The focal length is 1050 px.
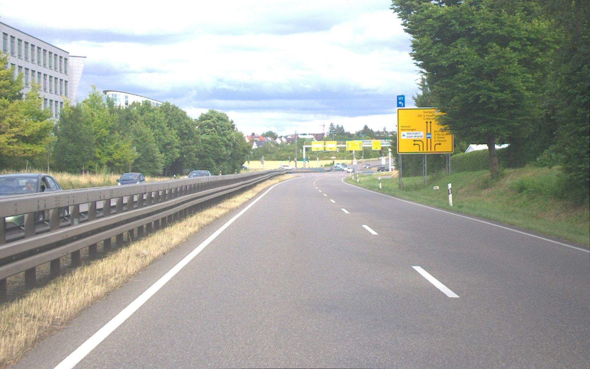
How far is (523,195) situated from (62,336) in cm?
3949

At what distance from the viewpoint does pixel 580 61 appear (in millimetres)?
35265

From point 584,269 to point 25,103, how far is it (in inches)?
2640

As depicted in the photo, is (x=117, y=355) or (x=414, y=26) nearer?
(x=117, y=355)

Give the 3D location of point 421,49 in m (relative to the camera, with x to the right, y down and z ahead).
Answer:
(6.48, -6.54, 52.97)

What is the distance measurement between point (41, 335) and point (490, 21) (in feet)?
143

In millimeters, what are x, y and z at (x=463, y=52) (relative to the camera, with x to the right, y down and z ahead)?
(8311, -6200, 51330)

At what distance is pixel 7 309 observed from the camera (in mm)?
10915

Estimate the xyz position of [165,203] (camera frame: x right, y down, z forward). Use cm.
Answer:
(-296, 52, 2448)

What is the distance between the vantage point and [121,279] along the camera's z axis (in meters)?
13.4

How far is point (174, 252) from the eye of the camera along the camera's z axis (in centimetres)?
1810

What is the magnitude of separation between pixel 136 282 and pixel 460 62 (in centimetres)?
3964

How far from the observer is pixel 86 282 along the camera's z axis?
43.2ft

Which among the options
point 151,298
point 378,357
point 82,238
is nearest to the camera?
point 378,357

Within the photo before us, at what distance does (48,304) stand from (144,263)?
5002 mm

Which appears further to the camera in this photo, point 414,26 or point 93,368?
point 414,26

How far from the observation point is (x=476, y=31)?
5204 centimetres

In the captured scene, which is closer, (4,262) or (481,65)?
(4,262)

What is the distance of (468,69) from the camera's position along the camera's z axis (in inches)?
2117

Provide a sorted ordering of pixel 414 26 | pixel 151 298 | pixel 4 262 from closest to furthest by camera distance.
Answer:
pixel 4 262
pixel 151 298
pixel 414 26

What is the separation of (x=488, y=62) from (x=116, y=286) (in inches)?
1579

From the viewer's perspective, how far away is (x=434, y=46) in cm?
5251

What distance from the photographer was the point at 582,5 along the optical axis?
115ft
